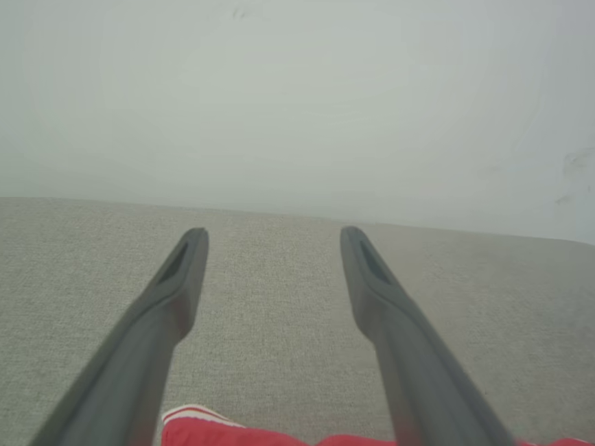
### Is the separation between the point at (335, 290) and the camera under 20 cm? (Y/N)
N

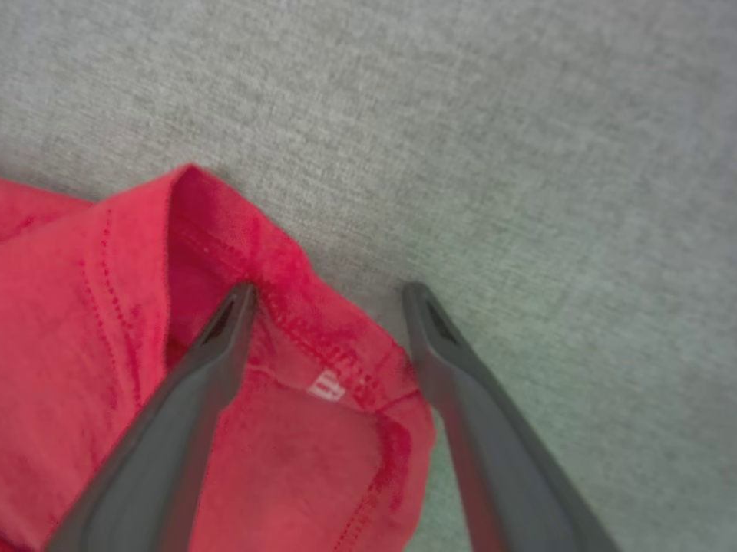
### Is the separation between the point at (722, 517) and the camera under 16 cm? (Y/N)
Y

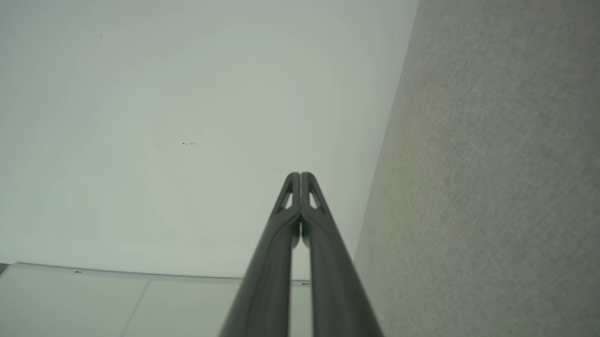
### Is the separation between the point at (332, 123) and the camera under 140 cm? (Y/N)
Y

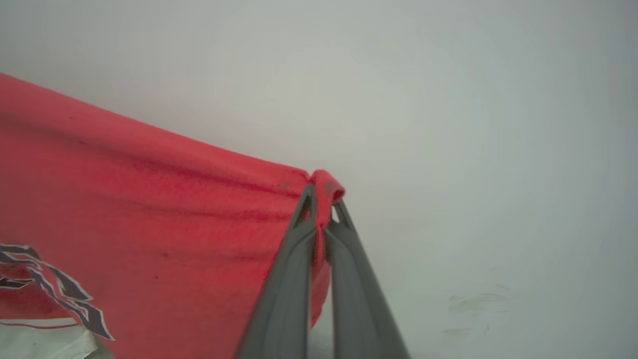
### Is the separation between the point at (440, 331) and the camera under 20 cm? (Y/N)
N

